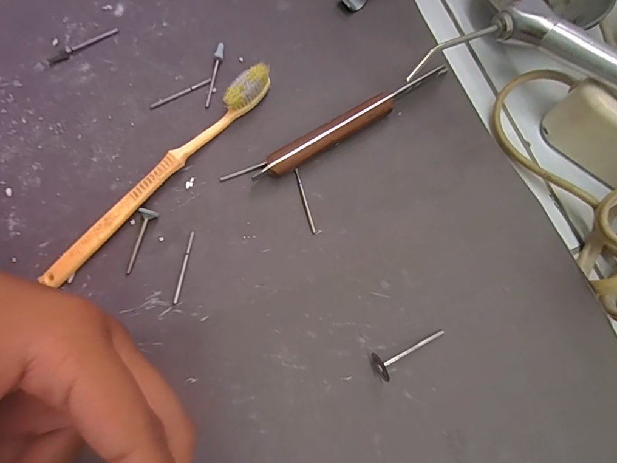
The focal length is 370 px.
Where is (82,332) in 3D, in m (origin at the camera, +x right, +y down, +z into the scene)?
(-0.069, 0.031, 0.112)

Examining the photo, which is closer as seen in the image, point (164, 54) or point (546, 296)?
point (546, 296)

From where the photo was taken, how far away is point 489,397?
19.9 cm

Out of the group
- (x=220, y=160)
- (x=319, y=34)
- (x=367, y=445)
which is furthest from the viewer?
(x=319, y=34)

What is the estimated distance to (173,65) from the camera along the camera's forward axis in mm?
256

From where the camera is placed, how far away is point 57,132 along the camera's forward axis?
243mm

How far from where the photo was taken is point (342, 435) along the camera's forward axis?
7.65 inches

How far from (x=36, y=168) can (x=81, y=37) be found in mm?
102

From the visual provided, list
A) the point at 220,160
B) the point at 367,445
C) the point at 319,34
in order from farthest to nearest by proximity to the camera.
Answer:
the point at 319,34 → the point at 220,160 → the point at 367,445

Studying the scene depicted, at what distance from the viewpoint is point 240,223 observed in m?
0.23

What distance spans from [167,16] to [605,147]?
0.30 meters

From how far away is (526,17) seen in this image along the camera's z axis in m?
0.21

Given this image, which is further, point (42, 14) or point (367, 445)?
point (42, 14)

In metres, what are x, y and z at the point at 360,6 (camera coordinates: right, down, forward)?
(0.038, -0.164, 0.268)

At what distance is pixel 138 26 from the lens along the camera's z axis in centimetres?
26.6

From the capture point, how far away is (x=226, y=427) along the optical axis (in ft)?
0.65

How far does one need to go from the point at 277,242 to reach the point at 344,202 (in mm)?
49

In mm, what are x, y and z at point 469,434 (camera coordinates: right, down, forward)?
(85, 107, 194)

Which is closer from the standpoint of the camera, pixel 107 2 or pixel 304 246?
pixel 304 246

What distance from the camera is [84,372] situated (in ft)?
0.35

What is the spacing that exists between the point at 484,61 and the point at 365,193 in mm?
135

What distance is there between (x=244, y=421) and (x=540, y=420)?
158 mm

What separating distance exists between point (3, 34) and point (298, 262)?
10.78 inches
